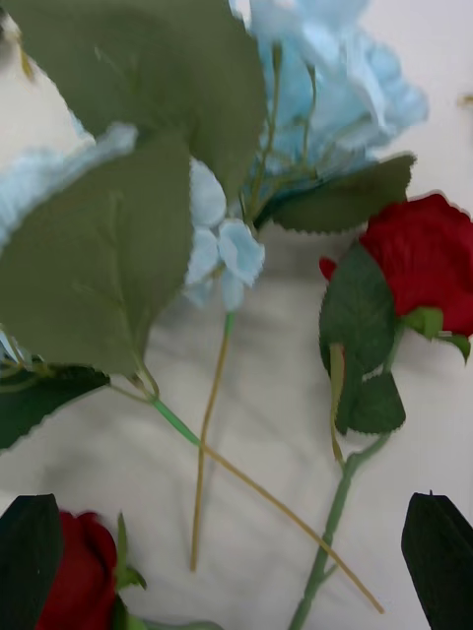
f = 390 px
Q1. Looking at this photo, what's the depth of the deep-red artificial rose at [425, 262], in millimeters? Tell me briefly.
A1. Roughly 190 mm.

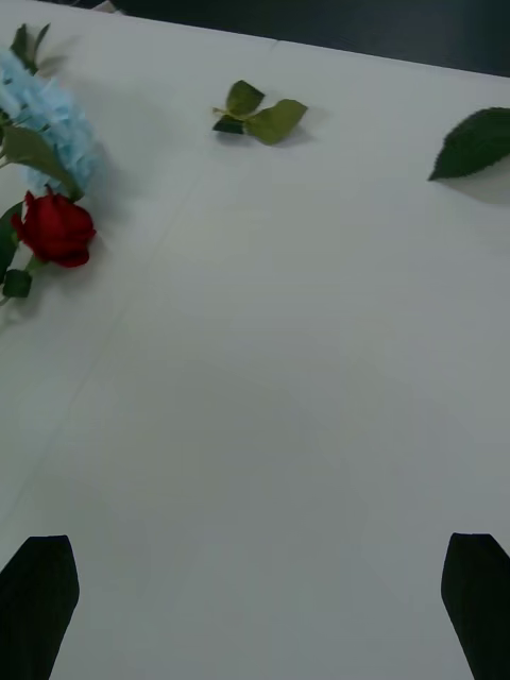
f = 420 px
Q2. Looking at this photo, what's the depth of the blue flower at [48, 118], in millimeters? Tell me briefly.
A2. Roughly 406 mm.

